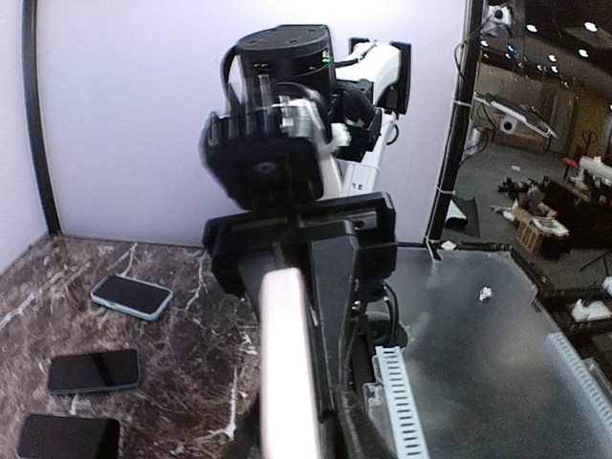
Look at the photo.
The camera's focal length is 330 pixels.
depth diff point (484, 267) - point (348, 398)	61.0 cm
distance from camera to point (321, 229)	15.5 cm
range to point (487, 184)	399.6 cm
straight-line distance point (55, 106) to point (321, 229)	83.5 cm
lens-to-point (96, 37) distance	55.4 cm
